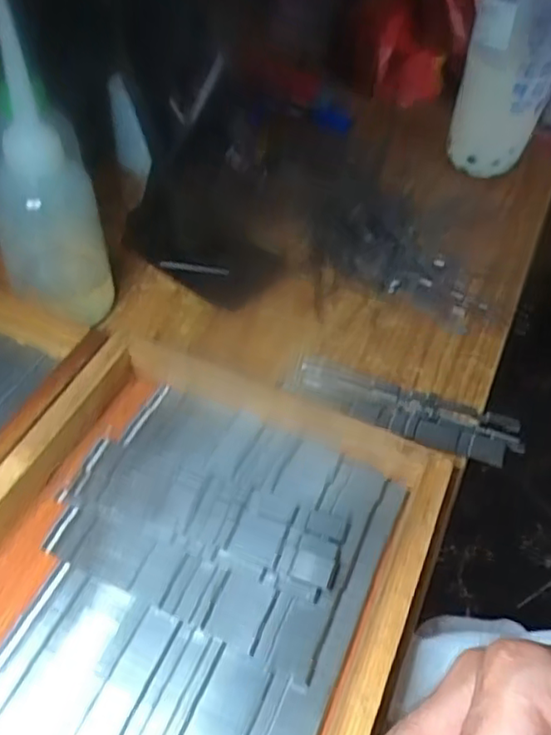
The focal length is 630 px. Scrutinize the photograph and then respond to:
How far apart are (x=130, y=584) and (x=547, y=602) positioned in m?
1.030

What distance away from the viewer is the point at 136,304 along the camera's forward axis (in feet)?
1.382

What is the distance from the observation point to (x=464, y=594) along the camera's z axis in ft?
3.756

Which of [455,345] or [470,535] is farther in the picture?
[470,535]

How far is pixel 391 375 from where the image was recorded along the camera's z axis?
0.399 m

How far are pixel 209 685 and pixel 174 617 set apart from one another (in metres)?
0.034

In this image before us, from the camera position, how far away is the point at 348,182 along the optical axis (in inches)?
19.24

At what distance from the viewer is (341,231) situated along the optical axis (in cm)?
47.4

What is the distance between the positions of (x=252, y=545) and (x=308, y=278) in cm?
21.7

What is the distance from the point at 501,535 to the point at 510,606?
0.422ft

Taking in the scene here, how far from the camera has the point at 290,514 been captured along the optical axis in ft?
1.021

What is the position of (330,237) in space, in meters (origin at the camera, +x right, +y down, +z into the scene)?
(0.039, -0.094, 0.470)

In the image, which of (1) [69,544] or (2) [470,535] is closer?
(1) [69,544]

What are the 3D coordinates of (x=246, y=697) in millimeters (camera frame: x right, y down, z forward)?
(-12, 141, 257)

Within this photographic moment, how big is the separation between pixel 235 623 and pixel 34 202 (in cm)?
24.3

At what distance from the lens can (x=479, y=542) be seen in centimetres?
114.2

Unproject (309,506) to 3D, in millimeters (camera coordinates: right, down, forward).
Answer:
(17, 71, 314)

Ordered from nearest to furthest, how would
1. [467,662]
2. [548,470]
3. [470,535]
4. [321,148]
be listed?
[467,662]
[321,148]
[470,535]
[548,470]

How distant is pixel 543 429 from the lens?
157.7 cm

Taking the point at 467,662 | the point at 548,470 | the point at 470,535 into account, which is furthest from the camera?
the point at 548,470

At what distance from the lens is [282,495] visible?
31.7 centimetres

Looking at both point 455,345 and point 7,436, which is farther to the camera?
point 455,345

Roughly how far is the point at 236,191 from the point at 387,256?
0.120 metres
